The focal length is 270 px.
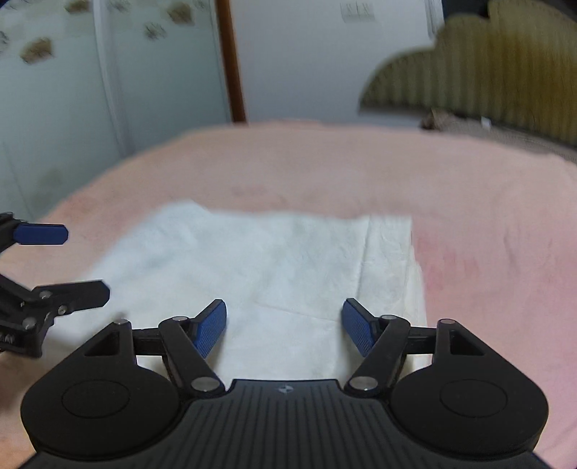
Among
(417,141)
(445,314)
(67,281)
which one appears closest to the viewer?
(445,314)

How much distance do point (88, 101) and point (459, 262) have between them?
3.772ft

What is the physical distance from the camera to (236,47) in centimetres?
130.1

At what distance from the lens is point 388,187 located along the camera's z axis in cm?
35.0

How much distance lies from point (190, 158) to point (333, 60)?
110.3 cm

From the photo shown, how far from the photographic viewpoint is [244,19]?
3.844ft

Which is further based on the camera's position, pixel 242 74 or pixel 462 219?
pixel 242 74

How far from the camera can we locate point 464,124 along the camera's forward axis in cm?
84.9

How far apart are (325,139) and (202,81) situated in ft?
3.618

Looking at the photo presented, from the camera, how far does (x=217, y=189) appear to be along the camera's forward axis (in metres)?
0.401

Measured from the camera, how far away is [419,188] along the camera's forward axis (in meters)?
0.341

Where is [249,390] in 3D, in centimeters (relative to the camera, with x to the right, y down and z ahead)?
(-0.9, 3.4, 5.6)

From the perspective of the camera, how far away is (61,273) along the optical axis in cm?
27.0

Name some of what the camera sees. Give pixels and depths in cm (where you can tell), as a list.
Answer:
- bed (487, 224): 25.9 cm
- olive headboard (505, 69)

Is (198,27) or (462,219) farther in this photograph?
(198,27)

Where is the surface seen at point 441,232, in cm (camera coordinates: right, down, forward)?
(16.6, -1.3, 25.7)

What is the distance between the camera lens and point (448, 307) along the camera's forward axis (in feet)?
0.595

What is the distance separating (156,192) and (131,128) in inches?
29.99
